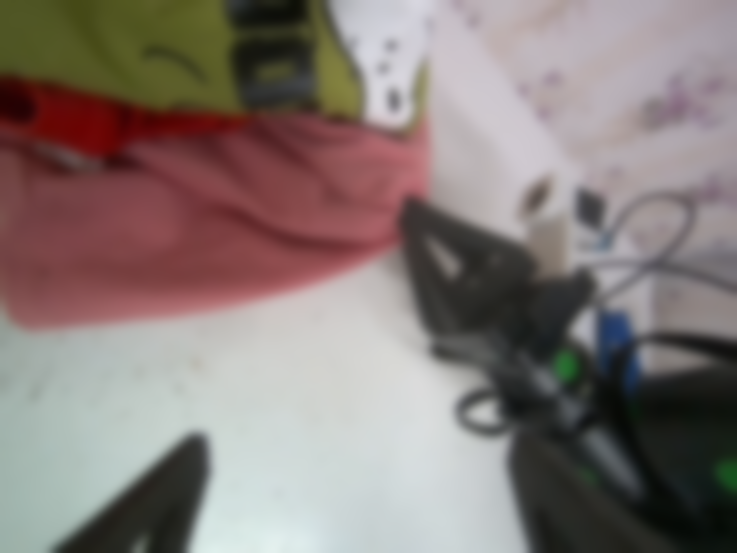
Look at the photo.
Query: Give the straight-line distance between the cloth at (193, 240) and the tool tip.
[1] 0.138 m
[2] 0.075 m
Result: [1]
